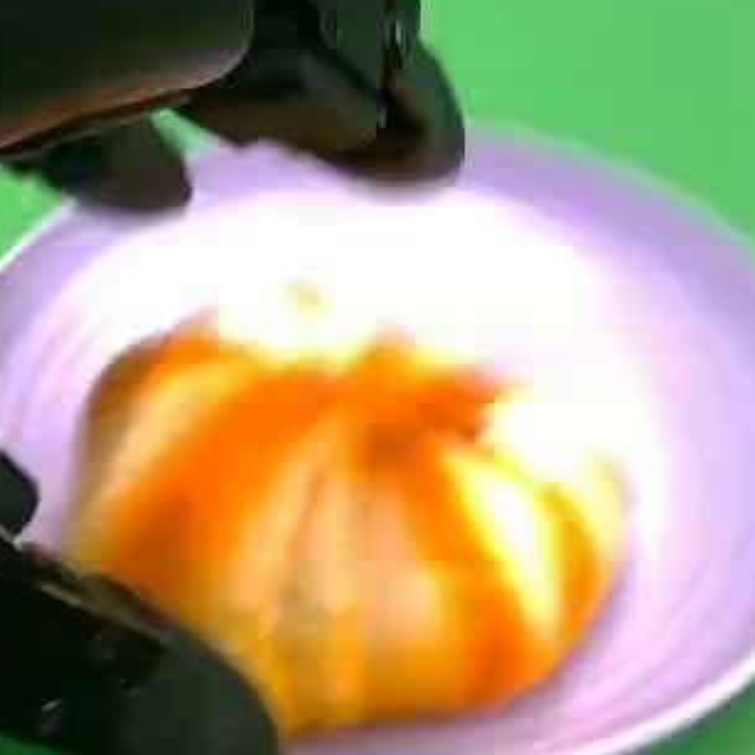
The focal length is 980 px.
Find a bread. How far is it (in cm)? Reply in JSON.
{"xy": [330, 522], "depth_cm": 16.0}
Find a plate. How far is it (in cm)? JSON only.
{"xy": [753, 448], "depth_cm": 21.4}
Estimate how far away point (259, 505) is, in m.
0.159
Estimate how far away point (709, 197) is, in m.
0.310
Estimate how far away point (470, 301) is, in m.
0.264
